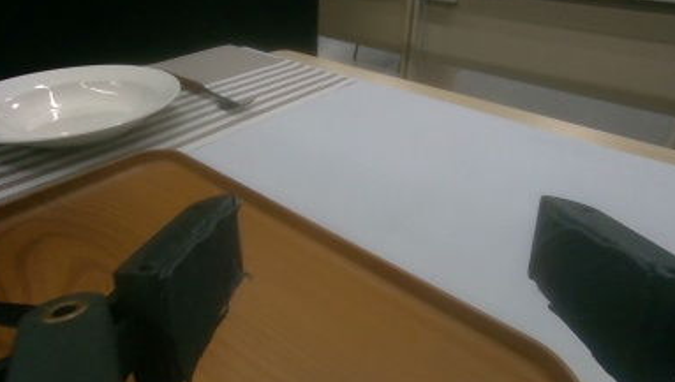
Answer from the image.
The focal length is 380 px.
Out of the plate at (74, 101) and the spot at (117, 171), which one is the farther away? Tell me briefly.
Probably the plate at (74, 101).
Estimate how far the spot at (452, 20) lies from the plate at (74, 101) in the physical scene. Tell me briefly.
Just about 1284 mm.
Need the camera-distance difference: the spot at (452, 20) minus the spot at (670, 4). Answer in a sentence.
The gap is 294 mm.
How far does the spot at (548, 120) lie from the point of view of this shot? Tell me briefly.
Close to 517 mm.
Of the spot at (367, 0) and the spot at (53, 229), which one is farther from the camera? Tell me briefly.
The spot at (367, 0), I'd say.
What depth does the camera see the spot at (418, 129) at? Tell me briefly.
Roughly 442 mm from the viewpoint.
